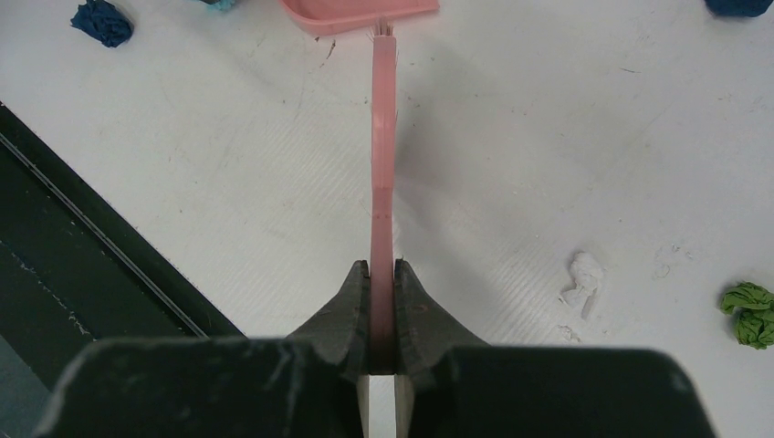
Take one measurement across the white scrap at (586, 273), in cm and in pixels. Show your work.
Actual size ≈ 3.9 cm
Endpoints: (576, 306), (592, 255)
Size in pixels = sqrt((592 - 576)^2 + (306 - 255)^2) = 53 px
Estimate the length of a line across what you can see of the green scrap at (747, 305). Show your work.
Actual size ≈ 3.9 cm
Endpoints: (747, 282), (747, 344)
Size in pixels = 344 - 282 = 62 px
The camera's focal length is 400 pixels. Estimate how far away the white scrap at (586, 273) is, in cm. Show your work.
Depth = focal length * actual size / size in pixels = 400 * 3.9 / 53 = 29.4 cm
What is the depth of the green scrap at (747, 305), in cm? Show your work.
Depth = focal length * actual size / size in pixels = 400 * 3.9 / 62 = 25.2 cm
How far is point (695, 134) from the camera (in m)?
0.275
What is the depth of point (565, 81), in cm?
29.4
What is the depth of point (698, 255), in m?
0.269
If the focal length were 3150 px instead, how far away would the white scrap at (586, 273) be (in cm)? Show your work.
Depth = focal length * actual size / size in pixels = 3150 * 3.9 / 53 = 231.8 cm
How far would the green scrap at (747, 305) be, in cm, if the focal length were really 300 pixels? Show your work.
Depth = focal length * actual size / size in pixels = 300 * 3.9 / 62 = 18.9 cm
